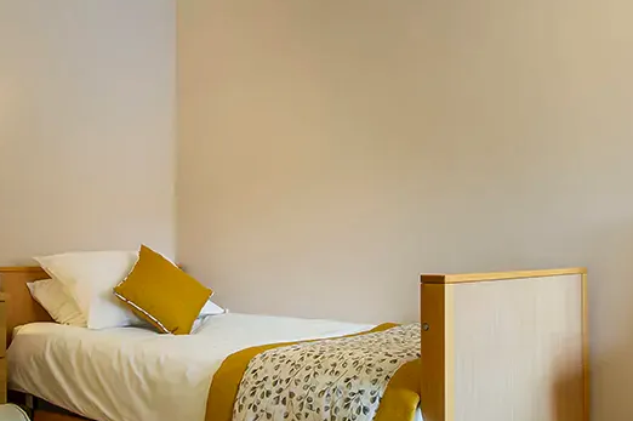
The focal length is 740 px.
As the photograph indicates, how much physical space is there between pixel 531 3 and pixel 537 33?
128 millimetres

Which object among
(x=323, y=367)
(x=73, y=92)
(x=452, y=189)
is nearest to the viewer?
(x=323, y=367)

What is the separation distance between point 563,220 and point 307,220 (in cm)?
129

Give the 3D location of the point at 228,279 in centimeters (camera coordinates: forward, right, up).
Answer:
(399, -47, -38)

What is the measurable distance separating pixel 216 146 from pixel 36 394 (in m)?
1.64

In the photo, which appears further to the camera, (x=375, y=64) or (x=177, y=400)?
(x=375, y=64)

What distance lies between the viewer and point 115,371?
2687 millimetres

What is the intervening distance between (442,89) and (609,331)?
123 cm

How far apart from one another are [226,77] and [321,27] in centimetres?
67

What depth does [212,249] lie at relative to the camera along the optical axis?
4068mm

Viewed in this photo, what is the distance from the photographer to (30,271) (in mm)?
3522

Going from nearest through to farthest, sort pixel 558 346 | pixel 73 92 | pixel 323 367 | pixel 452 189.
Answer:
pixel 323 367 < pixel 558 346 < pixel 452 189 < pixel 73 92

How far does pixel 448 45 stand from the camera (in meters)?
3.23

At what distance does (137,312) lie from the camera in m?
3.28

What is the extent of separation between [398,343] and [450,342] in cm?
53

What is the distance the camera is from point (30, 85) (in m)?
3.67

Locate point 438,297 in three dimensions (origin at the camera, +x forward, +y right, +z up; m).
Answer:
(1.92, 0.32, -0.23)

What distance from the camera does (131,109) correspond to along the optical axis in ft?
13.4

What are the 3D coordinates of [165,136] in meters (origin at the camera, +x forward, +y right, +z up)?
(4.25, -0.86, 0.42)

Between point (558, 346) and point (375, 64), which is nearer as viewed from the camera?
point (558, 346)

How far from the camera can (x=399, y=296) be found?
3.32 meters

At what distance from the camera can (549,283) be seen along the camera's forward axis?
8.19ft

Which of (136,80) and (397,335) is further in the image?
(136,80)
